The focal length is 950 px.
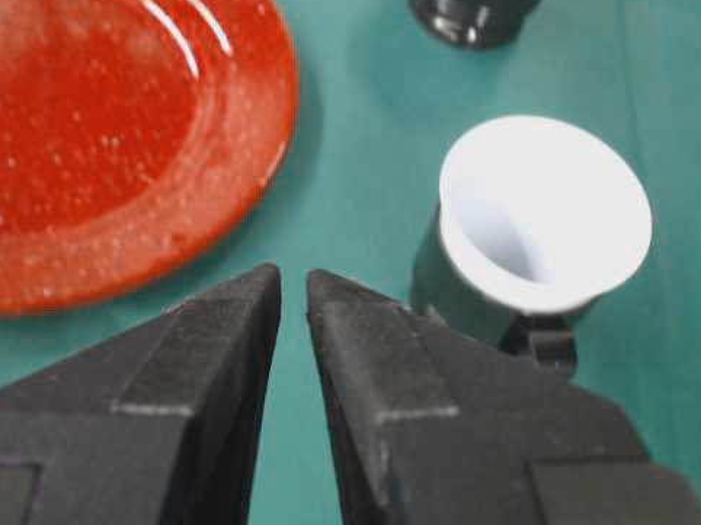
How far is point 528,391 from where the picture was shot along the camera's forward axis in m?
0.093

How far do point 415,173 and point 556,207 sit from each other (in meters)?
0.086

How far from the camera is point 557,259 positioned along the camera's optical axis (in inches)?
15.51

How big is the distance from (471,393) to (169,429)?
0.097 feet

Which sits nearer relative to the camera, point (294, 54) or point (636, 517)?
point (636, 517)

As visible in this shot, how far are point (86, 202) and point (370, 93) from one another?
6.02 inches

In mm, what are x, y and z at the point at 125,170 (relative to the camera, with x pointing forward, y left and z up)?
(426, 102, 42)

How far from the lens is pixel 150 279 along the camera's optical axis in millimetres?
383

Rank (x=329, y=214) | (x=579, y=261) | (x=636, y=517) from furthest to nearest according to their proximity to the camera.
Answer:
(x=329, y=214)
(x=579, y=261)
(x=636, y=517)

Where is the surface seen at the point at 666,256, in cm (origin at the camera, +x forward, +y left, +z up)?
(45.1, -14.9, 0.3)

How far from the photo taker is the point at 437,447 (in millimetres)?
81

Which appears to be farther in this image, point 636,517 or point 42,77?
point 42,77

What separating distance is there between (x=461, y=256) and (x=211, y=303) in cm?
22.5

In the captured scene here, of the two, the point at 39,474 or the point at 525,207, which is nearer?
the point at 39,474

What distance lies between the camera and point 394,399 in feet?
0.297

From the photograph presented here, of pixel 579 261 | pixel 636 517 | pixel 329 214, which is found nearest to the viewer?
pixel 636 517

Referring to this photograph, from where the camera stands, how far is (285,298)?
1.326 ft

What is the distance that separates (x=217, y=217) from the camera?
403mm

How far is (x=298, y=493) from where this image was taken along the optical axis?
1.189 feet

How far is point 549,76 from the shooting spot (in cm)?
50.3

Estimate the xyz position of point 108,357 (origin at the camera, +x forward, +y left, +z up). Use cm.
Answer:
(10.0, 2.6, -1.0)

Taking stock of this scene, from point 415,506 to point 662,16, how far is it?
52.4cm
